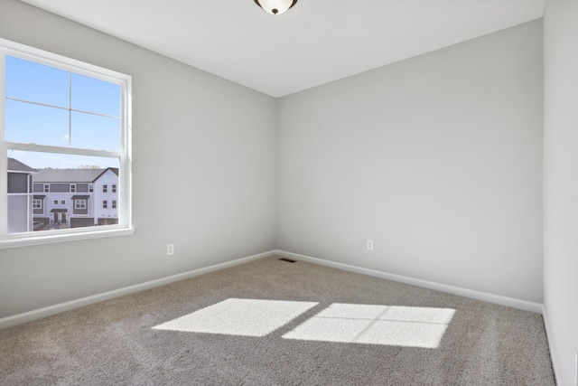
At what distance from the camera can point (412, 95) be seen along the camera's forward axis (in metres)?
3.15

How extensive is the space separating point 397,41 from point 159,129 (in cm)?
264

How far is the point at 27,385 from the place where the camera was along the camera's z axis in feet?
5.08

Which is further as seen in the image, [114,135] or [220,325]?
[114,135]

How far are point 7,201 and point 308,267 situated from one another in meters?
3.12

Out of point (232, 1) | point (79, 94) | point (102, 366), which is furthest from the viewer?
point (79, 94)

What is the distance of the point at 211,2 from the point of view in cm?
222

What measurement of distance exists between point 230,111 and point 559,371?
384 centimetres

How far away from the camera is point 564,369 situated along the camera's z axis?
1448 mm

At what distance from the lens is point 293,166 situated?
4.31 meters

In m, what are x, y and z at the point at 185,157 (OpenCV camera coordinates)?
(-1.22, -0.42, 3.34)

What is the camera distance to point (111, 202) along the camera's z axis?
285cm

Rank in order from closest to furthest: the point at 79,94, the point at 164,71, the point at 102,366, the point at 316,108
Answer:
the point at 102,366 → the point at 79,94 → the point at 164,71 → the point at 316,108

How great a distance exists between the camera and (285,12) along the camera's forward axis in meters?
2.35

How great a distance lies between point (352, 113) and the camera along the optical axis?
3.65 m

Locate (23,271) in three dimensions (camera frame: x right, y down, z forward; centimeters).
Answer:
(-212, 63, 226)

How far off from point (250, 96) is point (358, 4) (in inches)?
85.3

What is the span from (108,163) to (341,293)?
269 cm

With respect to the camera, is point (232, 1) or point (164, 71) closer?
point (232, 1)

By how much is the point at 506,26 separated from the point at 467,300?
2.54 meters

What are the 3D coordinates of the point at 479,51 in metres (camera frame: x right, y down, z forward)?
(1.82, -1.36, 2.72)

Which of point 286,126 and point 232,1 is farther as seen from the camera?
point 286,126

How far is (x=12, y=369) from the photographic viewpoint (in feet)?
5.52
